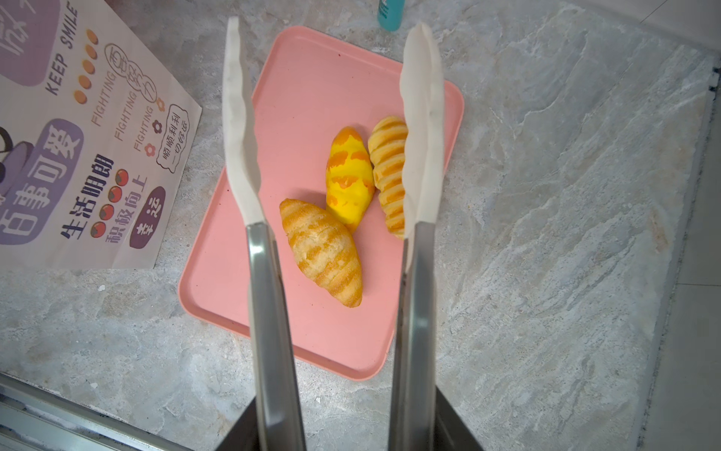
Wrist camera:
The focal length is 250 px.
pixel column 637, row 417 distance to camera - 320 mm
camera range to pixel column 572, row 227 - 339 mm
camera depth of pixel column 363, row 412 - 315 mm
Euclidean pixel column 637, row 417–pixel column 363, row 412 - 350 mm
